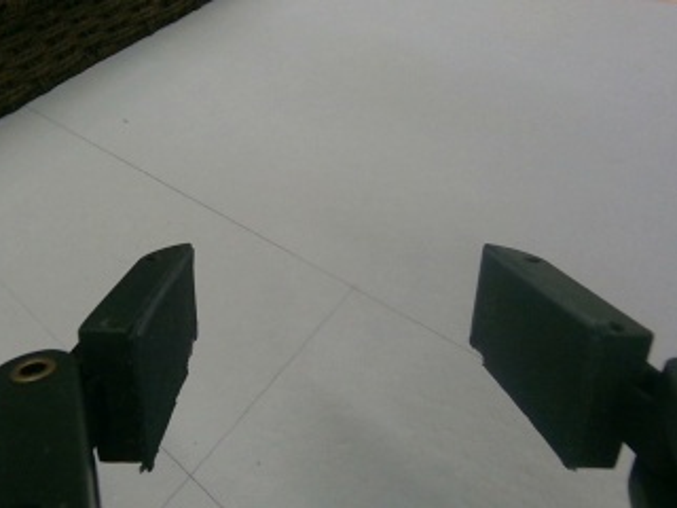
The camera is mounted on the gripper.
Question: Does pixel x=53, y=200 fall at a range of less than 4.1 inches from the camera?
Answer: No

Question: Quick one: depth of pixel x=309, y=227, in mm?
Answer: 214 millimetres

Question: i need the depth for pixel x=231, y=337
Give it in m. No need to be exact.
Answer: 0.18 metres

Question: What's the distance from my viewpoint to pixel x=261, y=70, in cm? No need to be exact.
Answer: 31 centimetres

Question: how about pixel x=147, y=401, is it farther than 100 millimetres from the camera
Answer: No

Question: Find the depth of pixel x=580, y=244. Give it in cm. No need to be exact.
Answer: 20 centimetres

